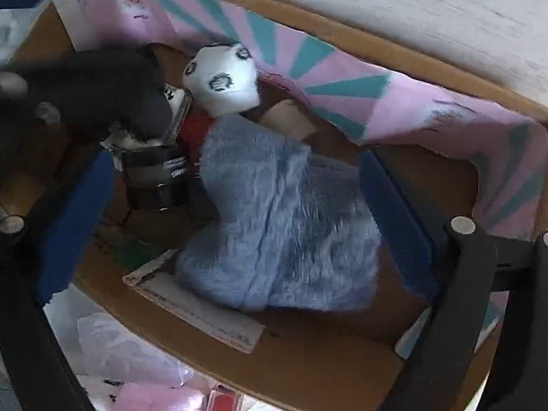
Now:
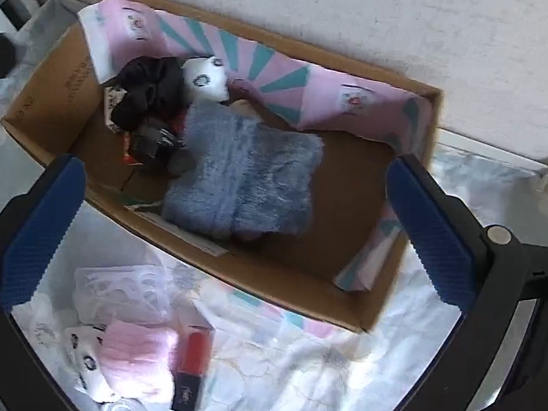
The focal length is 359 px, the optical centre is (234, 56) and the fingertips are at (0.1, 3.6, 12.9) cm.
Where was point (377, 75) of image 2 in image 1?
[482, 89]
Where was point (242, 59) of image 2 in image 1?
[282, 52]
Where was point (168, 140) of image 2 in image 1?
[179, 169]
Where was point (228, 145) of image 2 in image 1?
[266, 206]
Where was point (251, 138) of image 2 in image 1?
[299, 187]
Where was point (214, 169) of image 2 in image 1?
[245, 243]
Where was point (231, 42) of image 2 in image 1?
[265, 29]
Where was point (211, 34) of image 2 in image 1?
[235, 16]
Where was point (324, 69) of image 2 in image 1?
[411, 80]
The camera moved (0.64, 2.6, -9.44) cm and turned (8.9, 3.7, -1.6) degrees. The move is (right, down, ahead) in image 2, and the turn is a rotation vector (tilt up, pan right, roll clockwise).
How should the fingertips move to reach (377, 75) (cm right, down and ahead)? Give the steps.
Same point in image 1: (482, 89)
Lens distortion: too large to triangulate
Depth ≈ 22.5 cm
Right of the camera ≈ 9.6 cm
Down from the camera ≈ 1.3 cm
From the fingertips = (right, down, depth) − fingertips = (9.6, 1.3, 22.5) − (0.1, 3.6, 12.9) = (9.5, -2.3, 9.6) cm
If I closed now, would that point be between the fingertips? no
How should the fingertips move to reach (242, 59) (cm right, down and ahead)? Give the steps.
Same point in image 1: (282, 52)
Lens distortion: small
With the camera's turn undone = (282, 52) rotated by (-8.9, -3.7, 1.6) degrees = (258, 109)
Disparity in y = 109 − 59 = 50 px
Pixels from centre = 109 − 56 = 53 px
Depth = (focal length × move down − pixels from centre × move ahead) ÷ disparity = (359 × 2.6 − 53 × (-9.44)) ÷ 50 = (933.4 − (-500.32)) ÷ 50 = 1433.72 ÷ 50 = 28.7 cm
Right of the camera = (x − centre x) × depth ÷ focal length = (242 − 234) × 28.7 ÷ 359 = 0.6 cm
Down from the camera = (y − centre y) × depth ÷ focal length = (59 − 56) × 28.7 ÷ 359 = 0.2 cm
From the fingertips = (right, down, depth) − fingertips = (0.6, 0.2, 28.7) − (0.1, 3.6, 12.9) = (0.5, -3.4, 15.8) cm
If I closed now, would that point be between the fingertips? no
